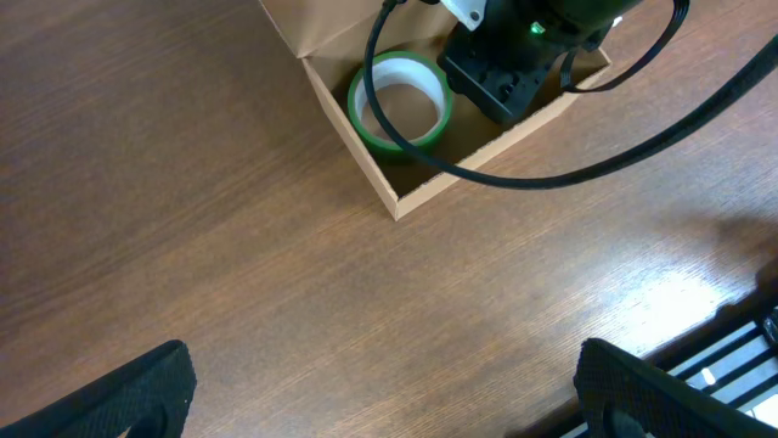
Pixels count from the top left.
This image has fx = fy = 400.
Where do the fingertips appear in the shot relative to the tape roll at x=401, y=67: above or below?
below
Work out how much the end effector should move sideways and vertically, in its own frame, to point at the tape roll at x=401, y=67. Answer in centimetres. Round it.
right: 1, up: 4
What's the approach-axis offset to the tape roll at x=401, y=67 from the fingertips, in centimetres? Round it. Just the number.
33
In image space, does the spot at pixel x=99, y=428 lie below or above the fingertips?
below
